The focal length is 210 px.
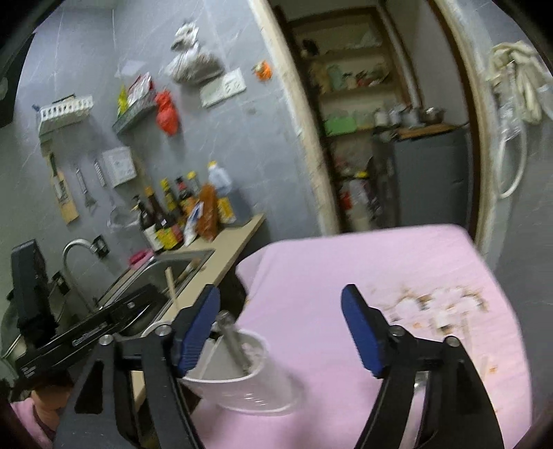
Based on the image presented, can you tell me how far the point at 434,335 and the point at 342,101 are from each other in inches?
77.16

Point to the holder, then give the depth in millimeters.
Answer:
[238,380], 147 millimeters

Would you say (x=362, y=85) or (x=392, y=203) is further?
(x=362, y=85)

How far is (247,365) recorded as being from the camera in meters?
0.207

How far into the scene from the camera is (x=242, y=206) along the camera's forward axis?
0.757m

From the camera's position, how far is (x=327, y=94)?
1.555 metres

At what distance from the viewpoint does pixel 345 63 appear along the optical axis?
138.8 centimetres

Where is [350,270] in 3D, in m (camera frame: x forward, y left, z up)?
(0.397, -0.142, -0.073)

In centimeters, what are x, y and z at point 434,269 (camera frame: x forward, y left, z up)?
(31.8, -29.7, -6.8)

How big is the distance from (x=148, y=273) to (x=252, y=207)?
0.499 m

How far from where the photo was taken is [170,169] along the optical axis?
0.827m

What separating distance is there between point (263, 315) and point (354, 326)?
0.978 feet

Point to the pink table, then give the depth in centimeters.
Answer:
[380,276], 36.1 centimeters

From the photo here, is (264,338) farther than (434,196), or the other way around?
(434,196)

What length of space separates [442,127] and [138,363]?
1306mm

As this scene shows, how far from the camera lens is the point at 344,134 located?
1.729m

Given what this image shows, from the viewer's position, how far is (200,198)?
735 mm

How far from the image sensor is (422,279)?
0.314 meters

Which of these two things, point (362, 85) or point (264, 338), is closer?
point (264, 338)

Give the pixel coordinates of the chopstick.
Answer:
(171, 287)
